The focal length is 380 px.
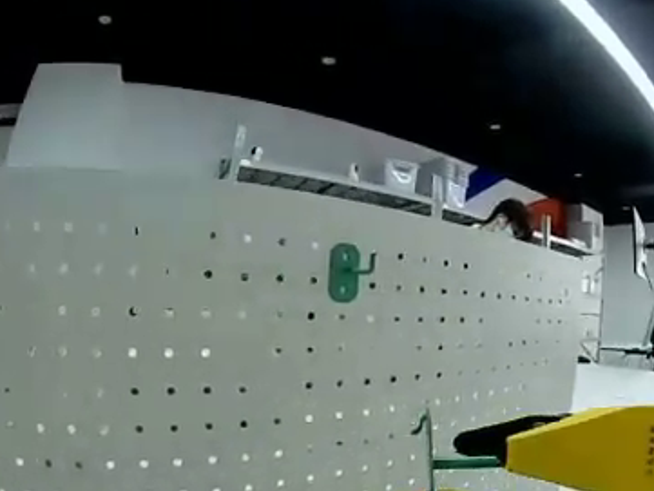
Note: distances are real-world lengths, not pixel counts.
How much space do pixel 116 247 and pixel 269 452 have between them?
0.180 metres

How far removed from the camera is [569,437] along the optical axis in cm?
8.1

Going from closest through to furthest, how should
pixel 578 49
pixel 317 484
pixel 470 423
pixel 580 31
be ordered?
1. pixel 317 484
2. pixel 470 423
3. pixel 580 31
4. pixel 578 49

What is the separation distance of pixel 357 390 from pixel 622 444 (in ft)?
0.764

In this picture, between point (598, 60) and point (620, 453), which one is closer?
point (620, 453)

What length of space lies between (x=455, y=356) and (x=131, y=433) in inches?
11.34

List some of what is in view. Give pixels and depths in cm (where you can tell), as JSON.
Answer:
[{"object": "green hook", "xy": [470, 461]}, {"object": "white pegboard", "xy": [162, 415], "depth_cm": 22.6}]

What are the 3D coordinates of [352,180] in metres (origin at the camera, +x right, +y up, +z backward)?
(0.159, 0.440, -2.569)

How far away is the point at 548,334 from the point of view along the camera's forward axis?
1.321 feet

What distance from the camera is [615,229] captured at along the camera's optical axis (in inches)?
165.96

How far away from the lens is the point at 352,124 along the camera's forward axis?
128.09 inches

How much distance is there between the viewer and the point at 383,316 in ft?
1.001

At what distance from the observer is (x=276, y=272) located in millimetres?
272

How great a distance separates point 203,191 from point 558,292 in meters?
0.422

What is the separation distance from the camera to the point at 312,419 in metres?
0.271

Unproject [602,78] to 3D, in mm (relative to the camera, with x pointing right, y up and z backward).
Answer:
(1989, 1436, -2224)

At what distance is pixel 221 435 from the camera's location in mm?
241

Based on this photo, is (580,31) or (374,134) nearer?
(580,31)
